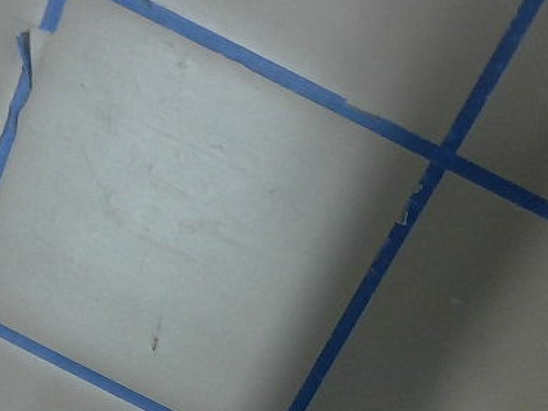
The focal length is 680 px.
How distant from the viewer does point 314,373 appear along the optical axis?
44.3 cm

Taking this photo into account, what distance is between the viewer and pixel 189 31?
39.1 centimetres

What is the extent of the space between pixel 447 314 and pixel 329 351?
0.077 meters

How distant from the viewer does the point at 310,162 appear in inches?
15.93

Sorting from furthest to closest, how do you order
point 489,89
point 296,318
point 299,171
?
1. point 296,318
2. point 299,171
3. point 489,89

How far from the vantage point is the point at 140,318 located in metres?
0.447

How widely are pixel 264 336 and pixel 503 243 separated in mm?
157

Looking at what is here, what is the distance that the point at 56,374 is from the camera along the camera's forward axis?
0.466 metres

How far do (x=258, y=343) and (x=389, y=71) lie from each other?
0.190 m

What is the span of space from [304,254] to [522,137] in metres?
0.143

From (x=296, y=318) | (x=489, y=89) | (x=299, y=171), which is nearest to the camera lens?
(x=489, y=89)

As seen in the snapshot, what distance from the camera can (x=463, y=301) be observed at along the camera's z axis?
0.418 metres

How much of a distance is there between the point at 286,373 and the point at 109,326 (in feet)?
0.395

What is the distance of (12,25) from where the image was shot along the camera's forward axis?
0.402 meters

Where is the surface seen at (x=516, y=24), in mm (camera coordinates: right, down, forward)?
(130, -98, 370)

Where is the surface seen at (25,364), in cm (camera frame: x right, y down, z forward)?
(-17.0, 10.9, 46.7)

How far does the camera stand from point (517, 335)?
0.419m

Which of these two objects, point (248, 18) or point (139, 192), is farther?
point (139, 192)

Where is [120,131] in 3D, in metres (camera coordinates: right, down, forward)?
(-0.094, -0.045, 0.413)

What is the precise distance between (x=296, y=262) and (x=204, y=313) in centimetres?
7.0

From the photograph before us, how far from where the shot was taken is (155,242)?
0.430 m

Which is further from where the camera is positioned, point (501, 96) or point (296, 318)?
point (296, 318)
